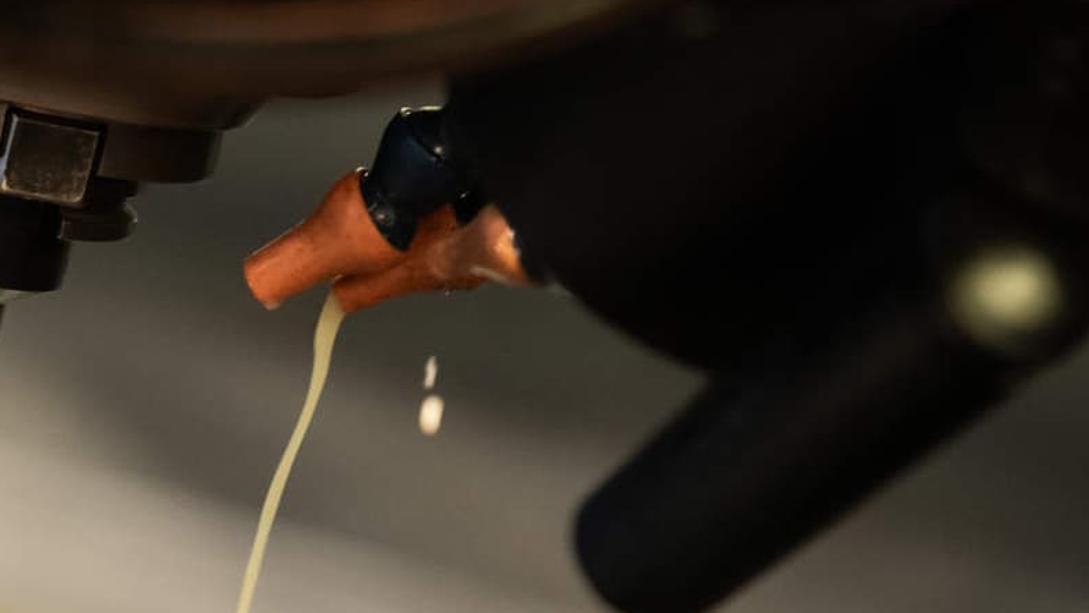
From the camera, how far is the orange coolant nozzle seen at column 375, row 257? 143.7 centimeters or so.
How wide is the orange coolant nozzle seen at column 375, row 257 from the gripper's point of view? About 3.9 centimeters, judging by the image.
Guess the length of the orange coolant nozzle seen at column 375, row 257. It comes to about 8.5 centimeters.
